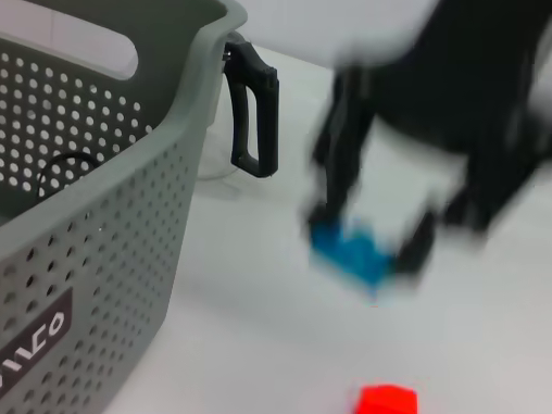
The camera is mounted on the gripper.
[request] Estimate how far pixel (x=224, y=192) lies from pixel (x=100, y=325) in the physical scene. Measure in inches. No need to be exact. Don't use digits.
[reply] twelve inches
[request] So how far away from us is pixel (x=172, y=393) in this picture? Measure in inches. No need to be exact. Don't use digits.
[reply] fourteen inches
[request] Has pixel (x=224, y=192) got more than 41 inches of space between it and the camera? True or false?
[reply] false
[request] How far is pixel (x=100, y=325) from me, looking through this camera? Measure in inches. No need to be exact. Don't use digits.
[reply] eleven inches
